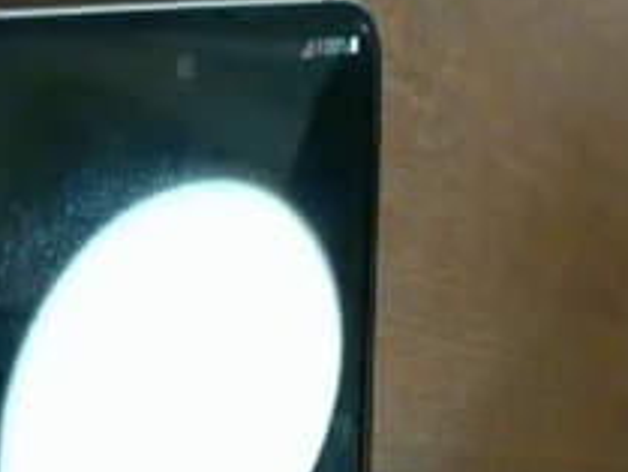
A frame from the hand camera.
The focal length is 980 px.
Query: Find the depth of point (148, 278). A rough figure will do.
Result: 11cm
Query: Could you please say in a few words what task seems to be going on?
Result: Unclear; perhaps viewing a phone up close.
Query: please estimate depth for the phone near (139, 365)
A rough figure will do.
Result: 11cm
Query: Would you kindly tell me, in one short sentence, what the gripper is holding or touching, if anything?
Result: No gripper is visible in the photo, so nothing can be seen being held or touched.
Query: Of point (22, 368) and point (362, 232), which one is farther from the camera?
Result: Point (362, 232)
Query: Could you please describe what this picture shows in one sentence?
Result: A close, slightly blurry view shows the upper right part of a dark phone with its screen on, displaying a large bright white oval shape and a status bar, lying on a brown wood-like surface.
